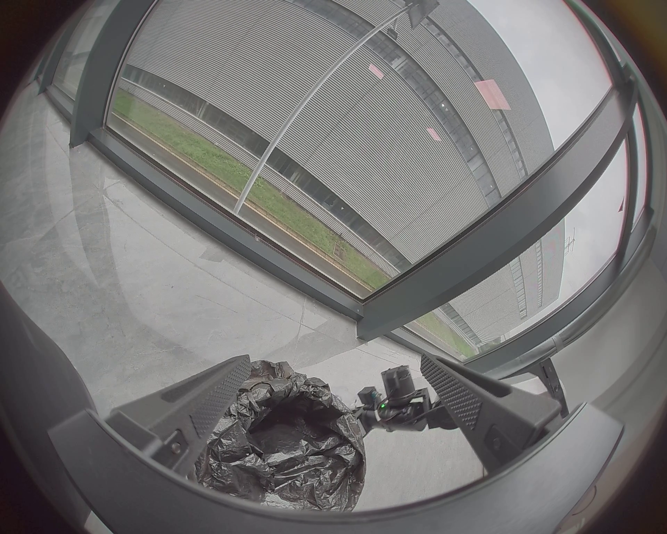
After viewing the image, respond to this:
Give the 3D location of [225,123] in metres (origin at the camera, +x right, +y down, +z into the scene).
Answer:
(-0.299, -0.401, 0.367)

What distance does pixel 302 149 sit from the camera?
0.427 m

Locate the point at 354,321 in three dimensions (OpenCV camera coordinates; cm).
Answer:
(8.8, 22.1, 74.4)

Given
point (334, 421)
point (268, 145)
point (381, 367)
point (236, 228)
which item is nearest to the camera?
point (334, 421)

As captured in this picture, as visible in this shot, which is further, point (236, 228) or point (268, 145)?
point (236, 228)

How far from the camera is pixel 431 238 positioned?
581 millimetres

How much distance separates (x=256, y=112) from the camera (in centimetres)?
35.6

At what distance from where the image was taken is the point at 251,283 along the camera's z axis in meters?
0.518

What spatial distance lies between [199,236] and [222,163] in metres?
0.230

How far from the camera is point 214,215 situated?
19.46 inches

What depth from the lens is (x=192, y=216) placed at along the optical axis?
0.456 m

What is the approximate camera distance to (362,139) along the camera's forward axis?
40.1 centimetres

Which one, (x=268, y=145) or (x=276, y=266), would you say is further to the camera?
(x=276, y=266)

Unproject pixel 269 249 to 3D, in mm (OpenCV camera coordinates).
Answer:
(-217, -67, 587)

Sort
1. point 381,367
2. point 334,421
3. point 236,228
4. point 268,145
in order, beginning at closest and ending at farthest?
point 334,421, point 268,145, point 236,228, point 381,367

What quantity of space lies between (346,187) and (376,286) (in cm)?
41.3

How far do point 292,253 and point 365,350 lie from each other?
0.477m

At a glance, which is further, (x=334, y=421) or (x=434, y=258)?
(x=434, y=258)

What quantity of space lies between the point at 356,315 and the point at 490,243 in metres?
0.544

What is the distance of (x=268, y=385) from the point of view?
19.2 centimetres

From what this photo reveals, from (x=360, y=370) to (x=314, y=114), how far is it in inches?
31.84

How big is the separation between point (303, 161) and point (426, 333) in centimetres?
115.9

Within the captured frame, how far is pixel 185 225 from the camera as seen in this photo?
1.474 ft
